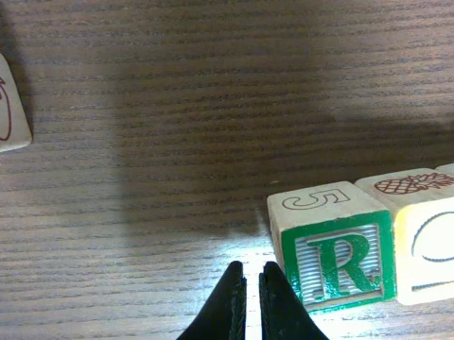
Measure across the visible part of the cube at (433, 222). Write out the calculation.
Real span ≈ 4.0 cm
Edge pixels: (424, 168), (448, 298)
Span in the image = √((448 − 424)² + (298 − 168)²) = 132 px
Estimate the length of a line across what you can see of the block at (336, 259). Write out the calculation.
Real span ≈ 3.7 cm
Edge pixels: (324, 185), (345, 307)
Span in the image = √((345 − 324)² + (307 − 185)²) = 124 px
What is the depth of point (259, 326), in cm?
12.0
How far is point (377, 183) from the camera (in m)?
0.10
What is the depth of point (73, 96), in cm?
9.8
